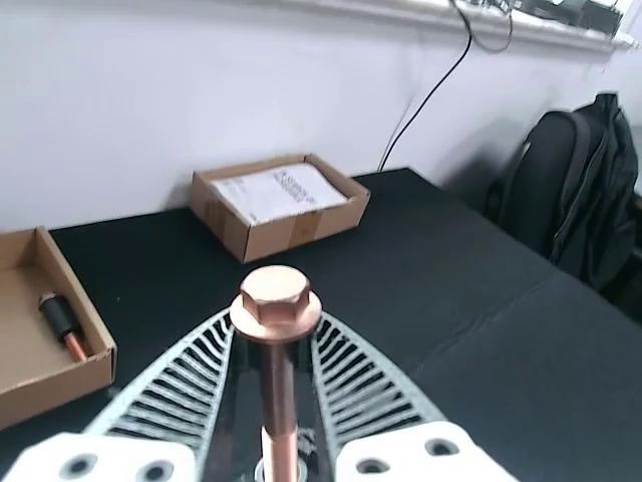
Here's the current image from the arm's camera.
Camera-to-spot at pixel x=123, y=39 range? Round it.
=> 38 centimetres
Say whether the spot at pixel x=143, y=243 is located less than 70 centimetres from the camera that shot this.
=> yes
What depth does the camera see the spot at pixel x=556, y=219 at? Round it.
=> 90 centimetres
Along the camera's optical axis, how much farther is the spot at pixel x=494, y=185 than the spot at pixel x=275, y=80? Round it.
=> 49 centimetres
what depth is the spot at pixel x=165, y=146 at
Round it.
=> 46 centimetres
Work out how far the spot at pixel x=112, y=353 is from the camera's viewpoint. Round it.
=> 32 centimetres
